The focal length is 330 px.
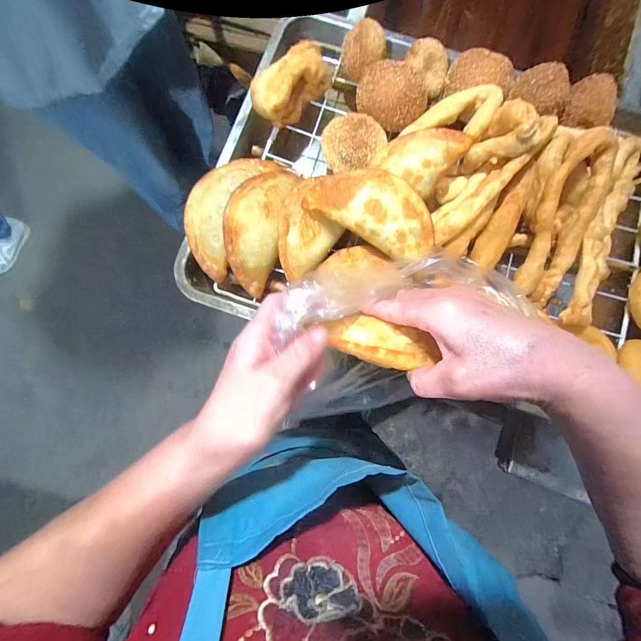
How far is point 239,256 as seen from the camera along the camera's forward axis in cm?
34.3

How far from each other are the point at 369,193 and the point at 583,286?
0.776 ft

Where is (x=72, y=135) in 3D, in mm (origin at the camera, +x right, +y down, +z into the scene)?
(-461, -344, 615)

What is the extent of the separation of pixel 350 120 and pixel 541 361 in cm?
33.2

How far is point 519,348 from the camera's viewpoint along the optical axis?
0.652 feet

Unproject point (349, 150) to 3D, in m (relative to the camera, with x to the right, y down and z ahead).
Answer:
(0.034, -0.199, 0.386)

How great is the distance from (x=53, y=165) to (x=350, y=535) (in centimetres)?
77.4

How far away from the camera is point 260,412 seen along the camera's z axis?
0.205 m

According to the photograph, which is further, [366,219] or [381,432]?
[366,219]

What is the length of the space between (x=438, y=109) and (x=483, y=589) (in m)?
0.443

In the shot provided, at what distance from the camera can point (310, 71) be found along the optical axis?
0.367 meters

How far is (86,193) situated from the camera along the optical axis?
68.0 cm

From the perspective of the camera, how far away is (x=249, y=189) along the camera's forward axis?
0.343 m

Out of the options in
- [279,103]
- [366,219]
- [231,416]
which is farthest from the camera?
[279,103]

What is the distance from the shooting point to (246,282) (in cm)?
35.2

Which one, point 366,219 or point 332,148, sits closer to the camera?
point 366,219

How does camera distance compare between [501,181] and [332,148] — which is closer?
[501,181]

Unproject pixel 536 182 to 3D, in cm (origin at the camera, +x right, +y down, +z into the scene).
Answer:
(22.2, -14.2, 34.1)

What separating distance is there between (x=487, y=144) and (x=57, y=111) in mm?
696

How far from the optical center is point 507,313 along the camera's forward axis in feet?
0.703

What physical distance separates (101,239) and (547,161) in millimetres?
816

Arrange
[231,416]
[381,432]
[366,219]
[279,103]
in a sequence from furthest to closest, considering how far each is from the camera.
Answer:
[279,103] → [366,219] → [381,432] → [231,416]

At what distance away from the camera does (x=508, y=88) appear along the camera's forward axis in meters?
0.380
